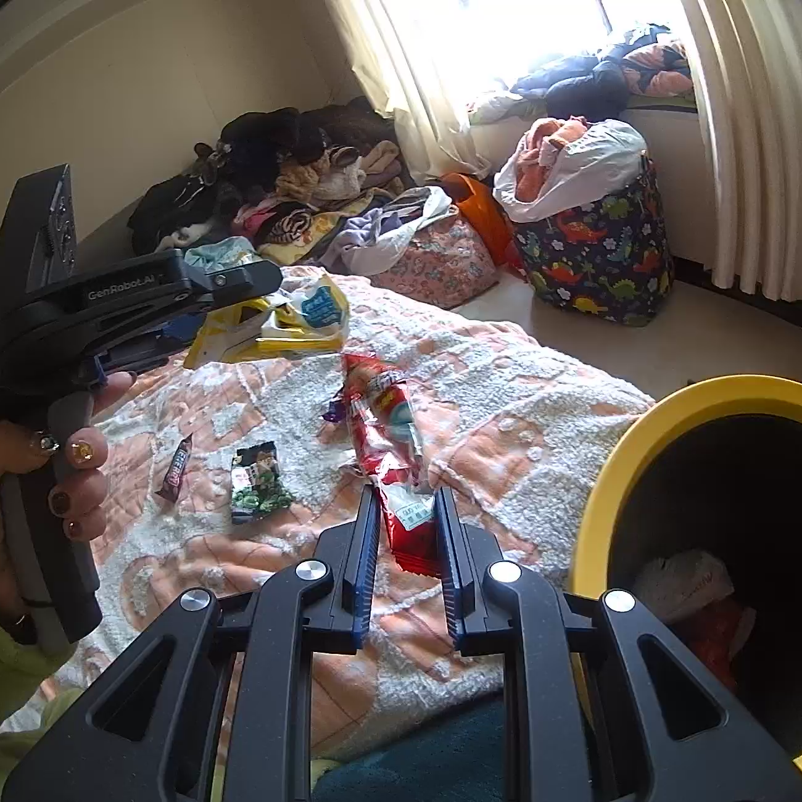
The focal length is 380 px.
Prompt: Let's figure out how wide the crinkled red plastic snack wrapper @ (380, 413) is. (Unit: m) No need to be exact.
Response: ~0.02 metres

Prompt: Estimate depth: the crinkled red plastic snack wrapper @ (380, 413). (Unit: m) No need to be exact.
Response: ~0.14 metres

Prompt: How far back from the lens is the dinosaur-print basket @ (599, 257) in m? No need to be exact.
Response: ~0.90 metres

